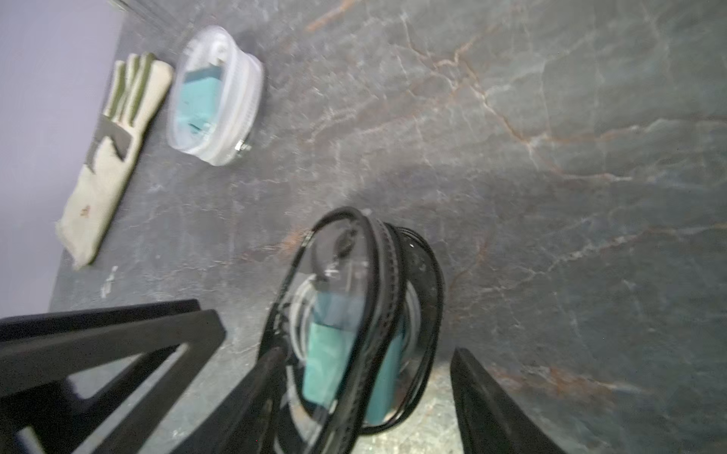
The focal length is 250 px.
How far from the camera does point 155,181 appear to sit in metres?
0.28

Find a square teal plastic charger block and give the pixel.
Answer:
(326, 365)

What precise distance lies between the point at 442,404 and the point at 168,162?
328 mm

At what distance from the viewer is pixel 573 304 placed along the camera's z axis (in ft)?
0.36

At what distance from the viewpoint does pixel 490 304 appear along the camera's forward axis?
0.12 m

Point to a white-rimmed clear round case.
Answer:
(239, 114)

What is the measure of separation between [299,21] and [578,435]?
0.31 m

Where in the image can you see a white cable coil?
[300,315]

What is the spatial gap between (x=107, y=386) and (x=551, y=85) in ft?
0.82

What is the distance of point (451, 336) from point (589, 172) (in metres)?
0.10

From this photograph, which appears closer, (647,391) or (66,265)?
(647,391)

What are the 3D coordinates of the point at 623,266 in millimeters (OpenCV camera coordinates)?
(107, 18, 105)

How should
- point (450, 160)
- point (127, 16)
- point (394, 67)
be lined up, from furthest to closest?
point (127, 16) > point (394, 67) > point (450, 160)

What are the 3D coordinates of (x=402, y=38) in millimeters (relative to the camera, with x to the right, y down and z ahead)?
(25, -116, 173)

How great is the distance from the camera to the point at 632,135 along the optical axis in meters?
0.11

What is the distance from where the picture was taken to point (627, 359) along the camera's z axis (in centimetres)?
10.0

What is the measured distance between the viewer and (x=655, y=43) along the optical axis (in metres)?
0.11

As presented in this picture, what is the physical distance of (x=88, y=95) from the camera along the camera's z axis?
0.41 metres

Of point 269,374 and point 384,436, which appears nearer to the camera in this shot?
point 269,374

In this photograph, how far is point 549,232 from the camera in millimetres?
118
